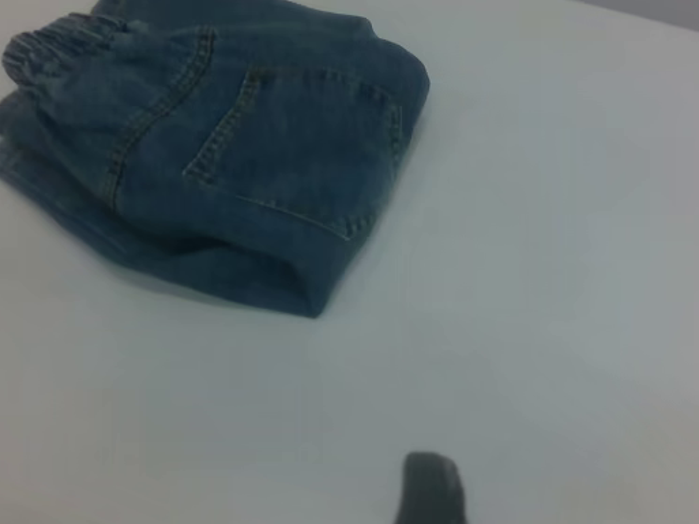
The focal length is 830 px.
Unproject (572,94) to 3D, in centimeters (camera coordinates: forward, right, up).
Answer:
(63.8, 16.9, 12.7)

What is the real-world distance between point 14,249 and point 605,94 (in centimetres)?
43.8

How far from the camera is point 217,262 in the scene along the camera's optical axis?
491 mm

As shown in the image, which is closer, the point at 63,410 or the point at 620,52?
the point at 63,410

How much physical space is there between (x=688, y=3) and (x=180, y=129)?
1.605 feet

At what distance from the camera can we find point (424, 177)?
22.77 inches

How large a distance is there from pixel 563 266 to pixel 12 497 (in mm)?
350

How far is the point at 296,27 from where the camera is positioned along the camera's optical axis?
589mm

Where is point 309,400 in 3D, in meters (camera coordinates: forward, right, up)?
(0.466, -0.022, -0.079)

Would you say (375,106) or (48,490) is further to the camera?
(375,106)

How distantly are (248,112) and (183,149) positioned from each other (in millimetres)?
54

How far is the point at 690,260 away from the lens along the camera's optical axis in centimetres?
54.1

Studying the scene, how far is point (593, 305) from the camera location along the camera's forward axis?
0.516 metres

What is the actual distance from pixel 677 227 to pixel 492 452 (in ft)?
0.707

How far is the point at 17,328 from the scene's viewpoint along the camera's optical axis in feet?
1.598

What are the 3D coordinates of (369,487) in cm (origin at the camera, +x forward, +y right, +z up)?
(43.6, 1.1, -12.0)

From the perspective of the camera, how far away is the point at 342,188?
0.517 m

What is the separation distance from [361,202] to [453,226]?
0.069 meters

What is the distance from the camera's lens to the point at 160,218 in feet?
1.573

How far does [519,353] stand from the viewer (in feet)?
1.616

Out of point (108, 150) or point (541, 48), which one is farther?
point (541, 48)
